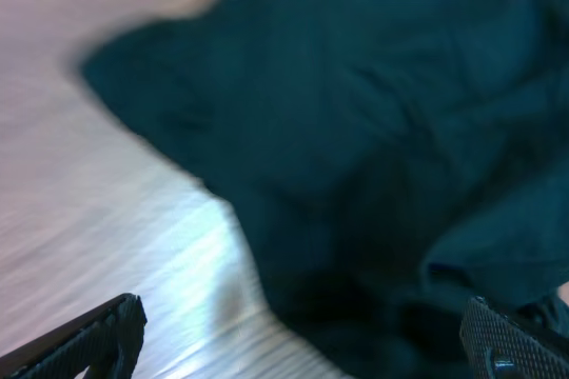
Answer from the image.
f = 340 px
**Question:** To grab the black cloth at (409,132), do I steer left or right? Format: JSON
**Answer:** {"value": "right"}

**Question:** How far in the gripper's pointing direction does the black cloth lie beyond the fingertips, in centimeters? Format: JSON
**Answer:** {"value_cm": 20}

